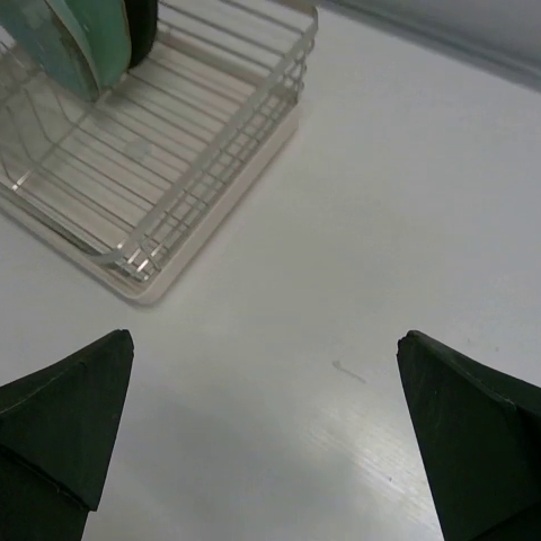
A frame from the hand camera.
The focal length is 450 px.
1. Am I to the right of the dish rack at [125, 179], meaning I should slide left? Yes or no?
yes
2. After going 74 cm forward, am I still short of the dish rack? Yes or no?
no
